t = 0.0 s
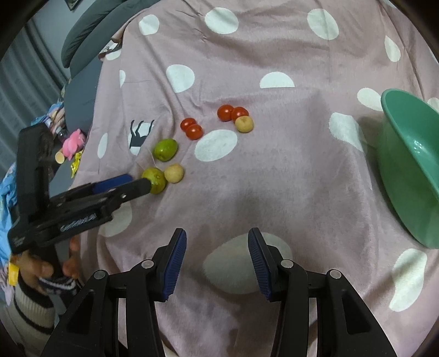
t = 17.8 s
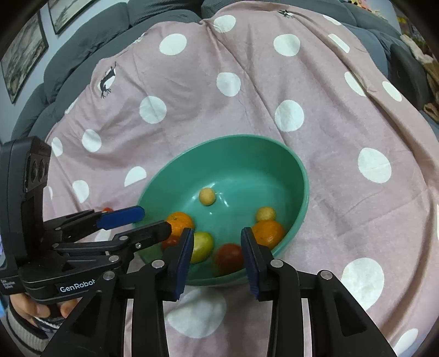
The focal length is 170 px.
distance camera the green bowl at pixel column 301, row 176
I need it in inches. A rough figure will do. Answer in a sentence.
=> I'd estimate 6 inches.
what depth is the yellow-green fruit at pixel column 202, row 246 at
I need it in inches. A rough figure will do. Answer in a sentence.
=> Its depth is about 7 inches.
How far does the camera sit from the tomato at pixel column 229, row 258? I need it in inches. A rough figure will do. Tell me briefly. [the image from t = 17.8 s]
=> 6 inches.
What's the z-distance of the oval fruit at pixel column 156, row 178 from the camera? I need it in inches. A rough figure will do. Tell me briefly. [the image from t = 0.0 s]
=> 8 inches.
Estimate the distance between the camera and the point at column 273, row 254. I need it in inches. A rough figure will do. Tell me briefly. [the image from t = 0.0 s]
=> Somewhere near 3 inches.
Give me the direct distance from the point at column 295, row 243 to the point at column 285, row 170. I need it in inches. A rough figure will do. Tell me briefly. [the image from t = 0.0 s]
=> Somewhere around 3 inches.
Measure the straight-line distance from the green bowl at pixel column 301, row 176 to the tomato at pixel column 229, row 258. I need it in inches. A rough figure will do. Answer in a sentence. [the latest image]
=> That's roughly 4 inches.
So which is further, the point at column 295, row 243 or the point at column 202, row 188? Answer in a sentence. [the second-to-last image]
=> The point at column 202, row 188 is deeper.
